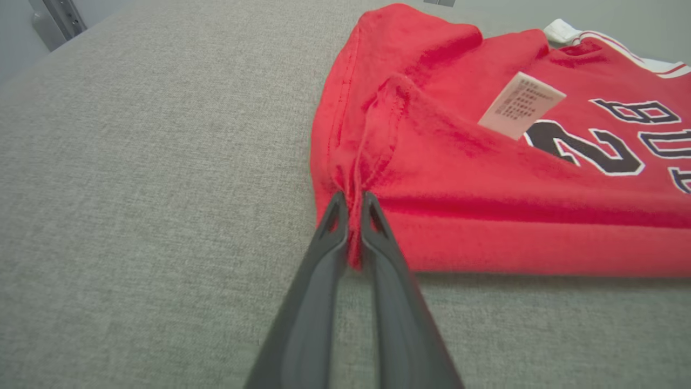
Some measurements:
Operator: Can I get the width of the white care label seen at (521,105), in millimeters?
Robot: around 33 millimeters
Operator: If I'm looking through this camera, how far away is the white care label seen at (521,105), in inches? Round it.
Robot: around 5 inches
